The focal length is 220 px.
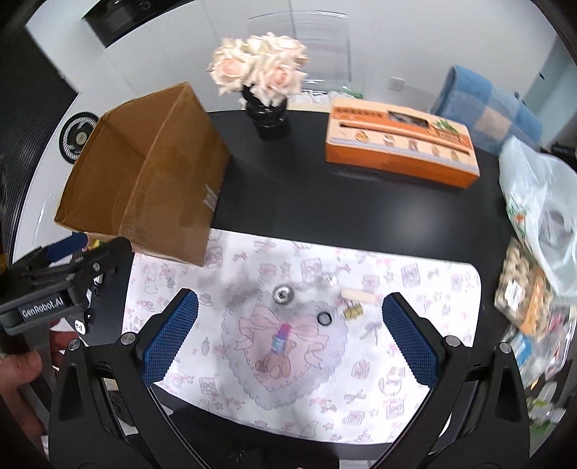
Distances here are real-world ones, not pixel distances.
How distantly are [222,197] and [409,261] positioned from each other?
40.7cm

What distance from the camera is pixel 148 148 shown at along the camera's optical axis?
1.567 ft

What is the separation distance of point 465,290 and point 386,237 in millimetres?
217

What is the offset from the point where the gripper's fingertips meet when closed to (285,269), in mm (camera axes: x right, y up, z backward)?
(-8, -35, -275)

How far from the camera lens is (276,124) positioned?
44.9cm

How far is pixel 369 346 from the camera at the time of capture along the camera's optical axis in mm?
343

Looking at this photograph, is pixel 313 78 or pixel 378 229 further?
pixel 313 78

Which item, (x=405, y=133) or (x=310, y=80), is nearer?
(x=405, y=133)

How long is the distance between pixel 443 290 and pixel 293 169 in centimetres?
40.1

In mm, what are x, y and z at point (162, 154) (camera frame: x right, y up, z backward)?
(-182, 109, -268)

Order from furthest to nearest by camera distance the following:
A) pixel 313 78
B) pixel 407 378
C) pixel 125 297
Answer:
pixel 313 78 > pixel 125 297 > pixel 407 378

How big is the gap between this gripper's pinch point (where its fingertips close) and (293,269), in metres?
0.276

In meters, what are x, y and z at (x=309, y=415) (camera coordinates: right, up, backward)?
(0.040, -0.356, -0.315)

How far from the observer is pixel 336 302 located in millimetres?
375

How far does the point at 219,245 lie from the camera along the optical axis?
0.435 meters

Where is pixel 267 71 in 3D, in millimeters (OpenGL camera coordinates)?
(-34, 247, -281)

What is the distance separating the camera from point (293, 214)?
43.3 centimetres

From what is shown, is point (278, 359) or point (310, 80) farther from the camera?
point (310, 80)

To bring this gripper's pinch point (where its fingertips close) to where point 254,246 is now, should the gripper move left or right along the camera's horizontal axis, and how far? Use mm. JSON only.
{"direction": "left", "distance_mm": 67}

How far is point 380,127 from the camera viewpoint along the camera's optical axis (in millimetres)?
383

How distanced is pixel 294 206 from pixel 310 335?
0.247 m

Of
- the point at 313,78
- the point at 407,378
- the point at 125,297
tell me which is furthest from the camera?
the point at 313,78

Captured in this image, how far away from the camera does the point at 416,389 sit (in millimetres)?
298

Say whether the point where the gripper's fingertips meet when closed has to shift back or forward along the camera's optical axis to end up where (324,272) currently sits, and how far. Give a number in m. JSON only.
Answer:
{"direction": "forward", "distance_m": 0.264}

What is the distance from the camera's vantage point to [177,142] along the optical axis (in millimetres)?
296

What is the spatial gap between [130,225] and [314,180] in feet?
1.143

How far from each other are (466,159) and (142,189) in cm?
58.5
